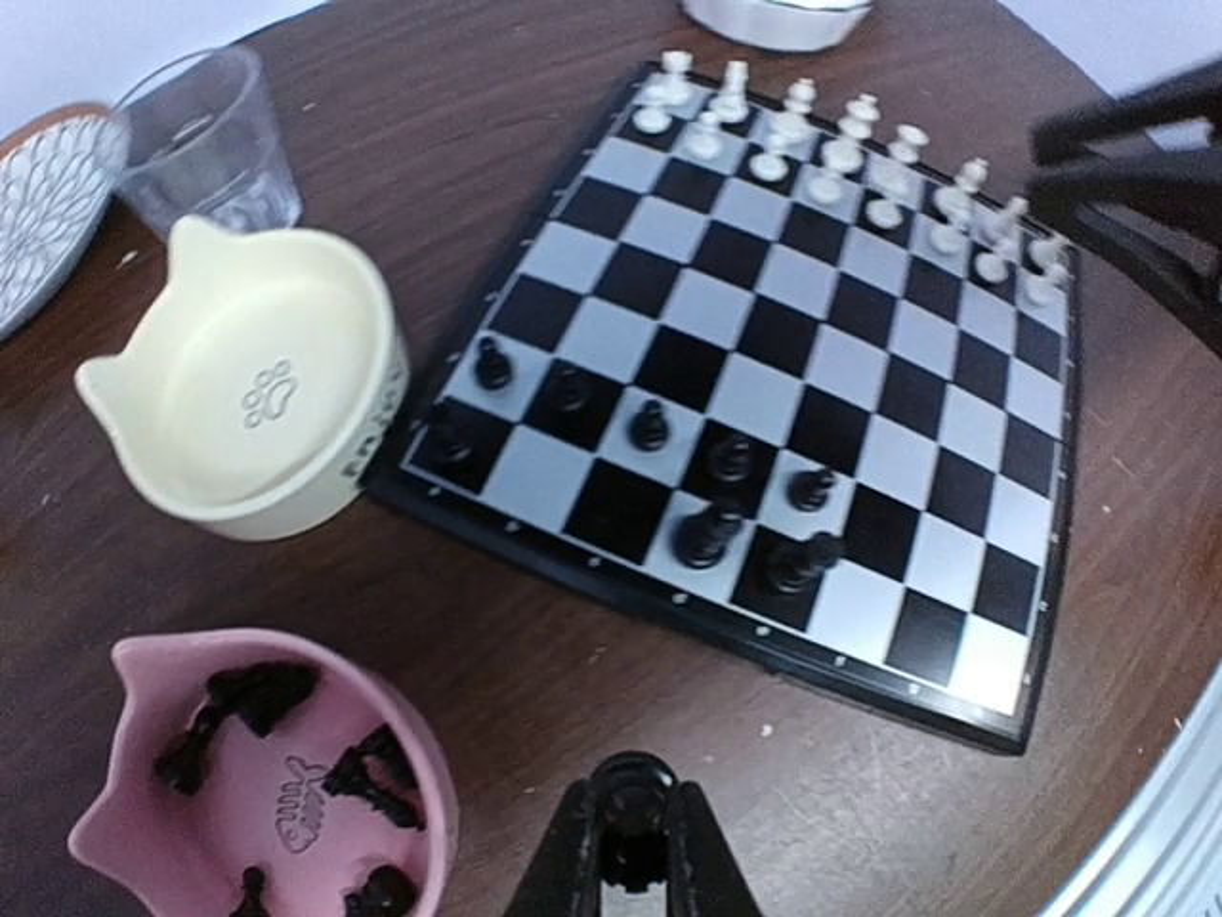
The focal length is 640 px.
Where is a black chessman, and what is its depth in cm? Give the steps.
Location: (799, 562)
Edge pixels: (765, 577), (843, 550)
Size in the image = sqrt((843 - 765)**2 + (577 - 550)**2) = 83 px
Physical size ~ 2.9 cm
Distance = focal length * physical size / size in the image = 640 * 2.9 / 83 = 22.4 cm
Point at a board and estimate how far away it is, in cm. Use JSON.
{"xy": [812, 333], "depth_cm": 25.8}
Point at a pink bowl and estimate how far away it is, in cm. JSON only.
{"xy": [167, 845], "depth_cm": 16.8}
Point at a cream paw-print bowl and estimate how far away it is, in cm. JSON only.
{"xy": [249, 400], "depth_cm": 23.9}
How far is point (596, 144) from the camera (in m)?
0.288
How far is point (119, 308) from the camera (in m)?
0.262
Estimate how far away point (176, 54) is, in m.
0.333
